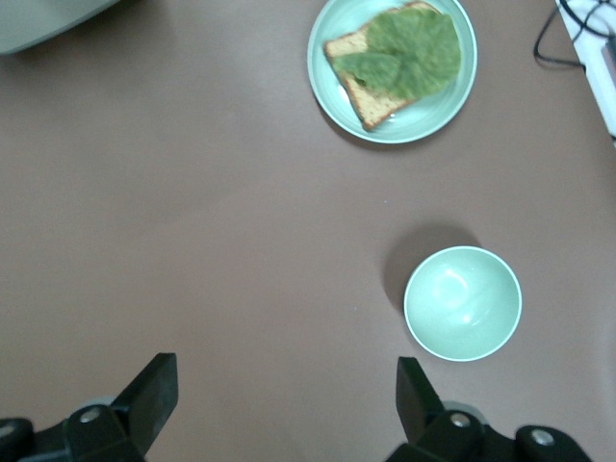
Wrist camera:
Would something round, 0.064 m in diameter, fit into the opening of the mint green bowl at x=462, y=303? yes
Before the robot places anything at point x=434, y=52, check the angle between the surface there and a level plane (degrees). 4°
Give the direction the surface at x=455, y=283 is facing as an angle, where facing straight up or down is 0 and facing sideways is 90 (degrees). 6°
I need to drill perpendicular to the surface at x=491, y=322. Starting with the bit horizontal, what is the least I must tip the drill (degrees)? 27°
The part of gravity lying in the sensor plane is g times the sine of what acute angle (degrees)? 4°
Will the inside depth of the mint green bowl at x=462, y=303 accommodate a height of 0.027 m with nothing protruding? yes
